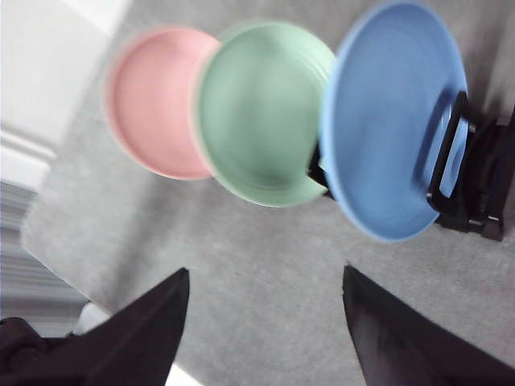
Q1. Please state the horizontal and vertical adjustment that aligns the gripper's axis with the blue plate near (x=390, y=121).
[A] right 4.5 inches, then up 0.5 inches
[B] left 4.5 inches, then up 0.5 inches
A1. [A]

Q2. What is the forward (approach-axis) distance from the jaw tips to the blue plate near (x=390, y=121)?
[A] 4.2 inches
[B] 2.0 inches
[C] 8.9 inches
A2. [C]

